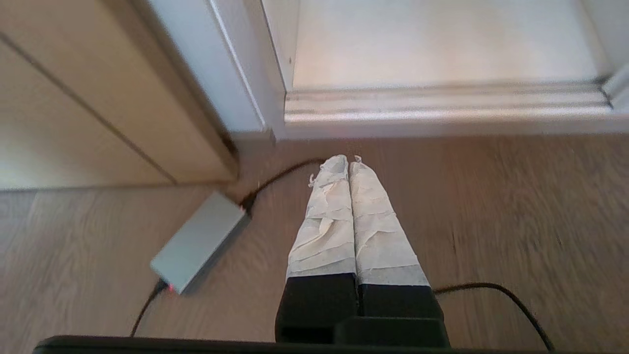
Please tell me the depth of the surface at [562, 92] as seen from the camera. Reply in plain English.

From the viewpoint of this photo, the surface at [562, 92] is 0.765 meters away.

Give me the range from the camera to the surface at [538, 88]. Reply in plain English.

From the viewpoint of this photo, the surface at [538, 88] is 0.778 meters away.

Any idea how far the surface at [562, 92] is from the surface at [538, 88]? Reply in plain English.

Measured point to point, the surface at [562, 92] and the surface at [538, 88] are 0.053 meters apart.

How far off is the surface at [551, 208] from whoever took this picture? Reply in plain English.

Judging by eye, the surface at [551, 208] is 0.724 meters from the camera.

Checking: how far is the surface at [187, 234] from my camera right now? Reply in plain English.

The surface at [187, 234] sits 0.715 meters from the camera.

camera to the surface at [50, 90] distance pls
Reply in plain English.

Relative to the camera, the surface at [50, 90] sits at a depth of 0.478 meters.

